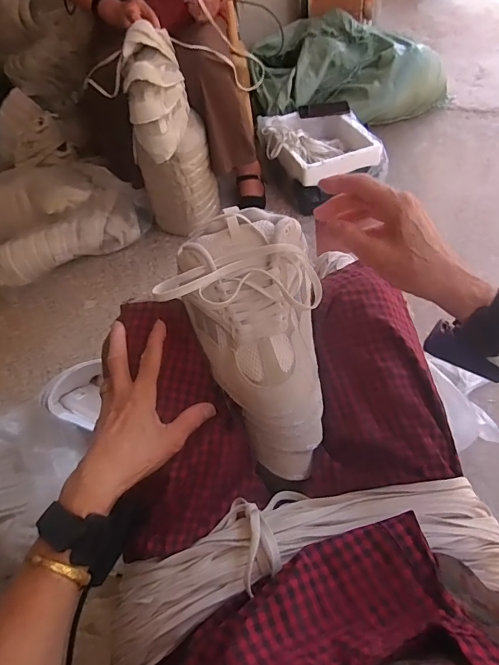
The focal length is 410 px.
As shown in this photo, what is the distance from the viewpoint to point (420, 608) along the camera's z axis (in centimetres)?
28.3

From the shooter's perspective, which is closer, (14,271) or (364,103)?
(14,271)

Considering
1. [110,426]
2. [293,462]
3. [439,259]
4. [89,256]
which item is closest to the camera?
[439,259]

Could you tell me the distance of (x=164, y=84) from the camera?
3.129 ft

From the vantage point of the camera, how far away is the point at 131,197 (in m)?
1.28

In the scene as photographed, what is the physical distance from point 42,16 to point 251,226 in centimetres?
154.5

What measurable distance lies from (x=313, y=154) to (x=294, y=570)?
121.1cm

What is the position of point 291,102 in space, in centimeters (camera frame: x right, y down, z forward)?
(14.2, -77.7, 139.3)

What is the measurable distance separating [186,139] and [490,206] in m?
0.98

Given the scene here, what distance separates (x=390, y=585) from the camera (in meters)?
0.30

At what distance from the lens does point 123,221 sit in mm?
1236

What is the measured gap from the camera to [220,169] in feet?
3.87

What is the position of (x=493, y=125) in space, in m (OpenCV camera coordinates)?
(0.941, -0.799, 1.579)

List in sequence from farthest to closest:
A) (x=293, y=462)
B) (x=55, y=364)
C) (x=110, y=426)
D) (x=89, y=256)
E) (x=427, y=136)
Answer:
(x=427, y=136) → (x=89, y=256) → (x=55, y=364) → (x=293, y=462) → (x=110, y=426)

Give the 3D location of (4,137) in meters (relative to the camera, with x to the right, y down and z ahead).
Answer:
(-0.872, -0.694, 1.488)

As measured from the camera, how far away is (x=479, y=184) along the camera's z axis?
1.39 m

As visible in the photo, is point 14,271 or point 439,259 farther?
point 14,271

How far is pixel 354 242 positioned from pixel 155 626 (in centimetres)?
36.6

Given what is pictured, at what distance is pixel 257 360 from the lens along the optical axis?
1.269 feet

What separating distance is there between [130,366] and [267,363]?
147 millimetres

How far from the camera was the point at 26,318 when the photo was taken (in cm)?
112.8

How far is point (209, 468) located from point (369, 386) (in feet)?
0.58

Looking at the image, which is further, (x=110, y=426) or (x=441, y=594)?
(x=110, y=426)
